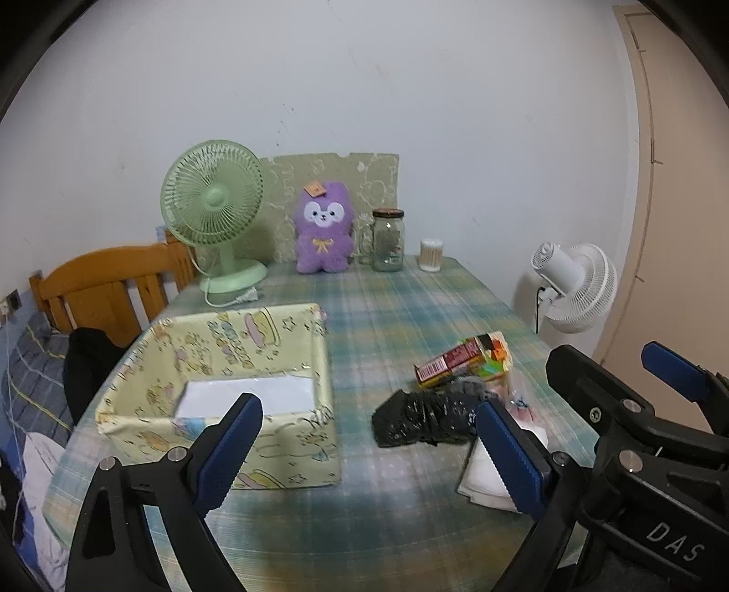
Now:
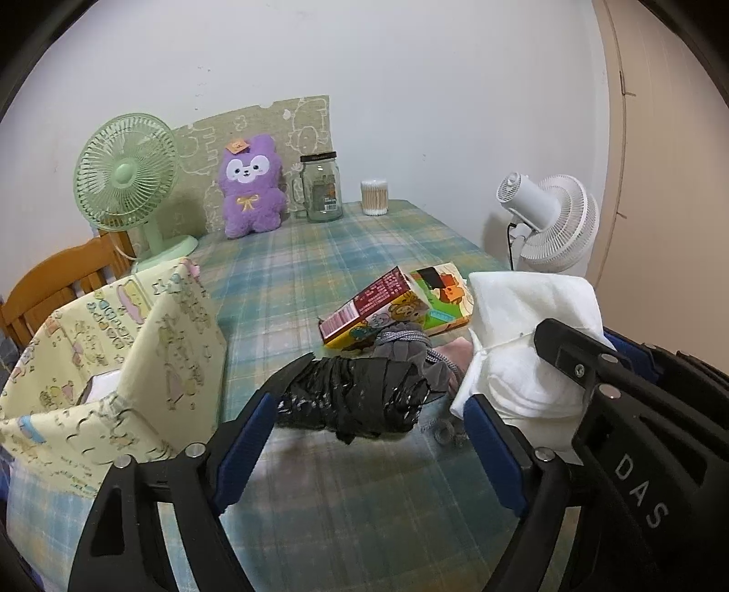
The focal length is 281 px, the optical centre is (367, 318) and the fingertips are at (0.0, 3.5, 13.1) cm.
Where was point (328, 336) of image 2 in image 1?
[423, 379]
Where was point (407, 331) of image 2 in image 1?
[471, 377]
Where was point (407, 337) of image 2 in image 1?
[472, 380]
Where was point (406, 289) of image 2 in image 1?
[479, 353]
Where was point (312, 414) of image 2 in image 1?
[416, 433]
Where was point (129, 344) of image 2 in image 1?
[243, 361]
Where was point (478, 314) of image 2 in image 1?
[515, 370]
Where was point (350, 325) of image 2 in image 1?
[440, 373]
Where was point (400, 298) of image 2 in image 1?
[475, 359]
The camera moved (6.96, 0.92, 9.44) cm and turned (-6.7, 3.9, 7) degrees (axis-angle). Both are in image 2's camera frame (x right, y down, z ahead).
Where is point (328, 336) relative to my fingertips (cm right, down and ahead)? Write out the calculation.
Same point in image 1: (423, 379)
Lens distortion: small
With the camera's turn undone = (423, 379) rotated by (6.7, -3.9, -7) degrees = (407, 339)
Disparity in x = 407 - 328 = 79 px
Pixels from centre = 407 - 367 = 40 px
Depth = (focal length * move right - pixels from centre * move ahead) / disparity = (281 * 6.96 - 40 * 9.44) / 79 = (1955.76 - 377.6) / 79 = 1578.16 / 79 = 20.0 cm
Right of the camera = (x - centre x) * depth / focal length = (328 - 367) * 20.0 / 281 = -2.8 cm
Down from the camera = (y - centre y) * depth / focal length = (336 - 318) * 20.0 / 281 = 1.3 cm
Offset = (right, down, depth) - fingertips = (-2.8, 1.3, 20.0) - (0.0, 3.5, 13.1) = (-2.8, -2.2, 6.9) cm
Would closing now pinch that exact spot? no
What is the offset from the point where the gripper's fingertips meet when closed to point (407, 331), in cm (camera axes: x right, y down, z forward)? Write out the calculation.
Same point in image 1: (471, 377)
Lens distortion: too large to triangulate
Depth by eye ≈ 19.2 cm
Right of the camera = (x - centre x) * depth / focal length = (407 - 367) * 19.2 / 281 = 2.7 cm
Down from the camera = (y - centre y) * depth / focal length = (331 - 318) * 19.2 / 281 = 0.9 cm
Offset = (right, down, depth) - fingertips = (2.7, 0.9, 19.2) - (0.0, 3.5, 13.1) = (2.7, -2.6, 6.1) cm
Would closing now pinch that exact spot? no
